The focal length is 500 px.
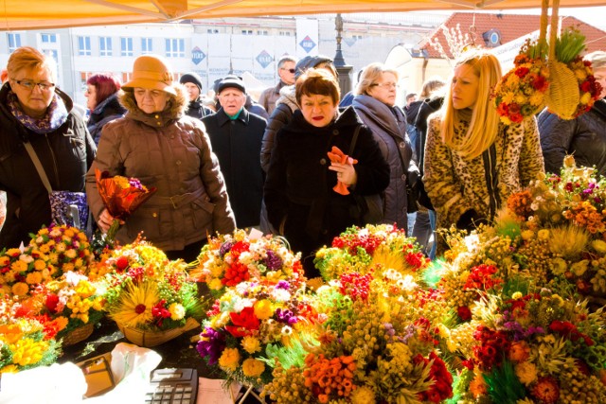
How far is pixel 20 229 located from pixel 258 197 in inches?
75.1

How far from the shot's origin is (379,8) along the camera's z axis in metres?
3.25

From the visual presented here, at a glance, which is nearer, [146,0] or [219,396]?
[219,396]

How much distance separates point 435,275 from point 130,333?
123 centimetres

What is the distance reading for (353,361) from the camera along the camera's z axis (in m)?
1.23

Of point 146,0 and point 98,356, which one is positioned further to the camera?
point 146,0

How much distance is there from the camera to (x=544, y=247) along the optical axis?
1852 mm

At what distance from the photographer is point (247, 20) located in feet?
79.1

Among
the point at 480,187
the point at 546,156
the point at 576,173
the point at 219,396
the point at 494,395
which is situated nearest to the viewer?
the point at 494,395

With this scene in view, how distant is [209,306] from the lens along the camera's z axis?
2016 millimetres

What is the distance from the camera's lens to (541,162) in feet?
8.77

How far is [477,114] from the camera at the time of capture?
2537 mm

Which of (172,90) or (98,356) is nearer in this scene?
(98,356)

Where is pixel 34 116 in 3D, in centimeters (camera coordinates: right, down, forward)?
(-157, -50, 292)

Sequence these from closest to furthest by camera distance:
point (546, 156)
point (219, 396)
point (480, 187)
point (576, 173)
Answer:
1. point (219, 396)
2. point (576, 173)
3. point (480, 187)
4. point (546, 156)

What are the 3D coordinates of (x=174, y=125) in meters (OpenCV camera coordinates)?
(-0.74, -0.44, 2.87)

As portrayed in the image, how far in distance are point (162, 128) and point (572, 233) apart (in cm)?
212

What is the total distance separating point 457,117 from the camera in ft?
8.64

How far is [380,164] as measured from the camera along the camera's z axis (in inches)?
113

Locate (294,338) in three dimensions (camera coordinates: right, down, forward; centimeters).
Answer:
(-3, 40, 145)

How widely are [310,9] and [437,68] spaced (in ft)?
44.7

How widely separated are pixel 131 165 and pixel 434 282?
172 centimetres

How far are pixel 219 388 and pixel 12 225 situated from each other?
2.03m
